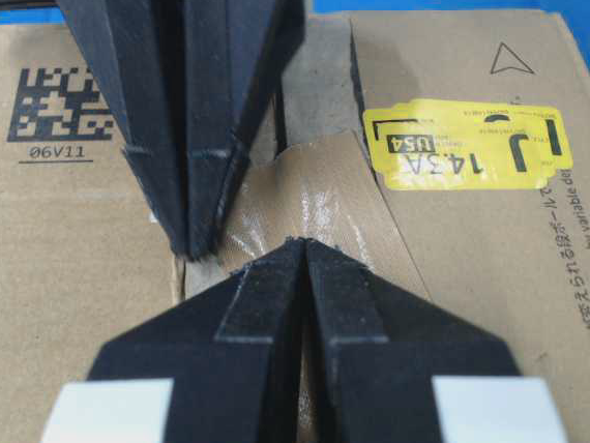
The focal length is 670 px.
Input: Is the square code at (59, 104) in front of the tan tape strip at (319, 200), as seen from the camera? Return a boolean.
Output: False
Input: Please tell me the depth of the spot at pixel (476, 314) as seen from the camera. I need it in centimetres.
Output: Approx. 16.7 centimetres.
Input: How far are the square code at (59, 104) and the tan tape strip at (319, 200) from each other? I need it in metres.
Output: Approx. 0.090 metres.
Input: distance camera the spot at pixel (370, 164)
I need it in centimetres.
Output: Approx. 18.8 centimetres.
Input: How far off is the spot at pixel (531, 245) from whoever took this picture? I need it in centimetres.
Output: Approx. 18.0 centimetres.
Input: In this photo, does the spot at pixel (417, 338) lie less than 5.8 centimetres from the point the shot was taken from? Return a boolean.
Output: False
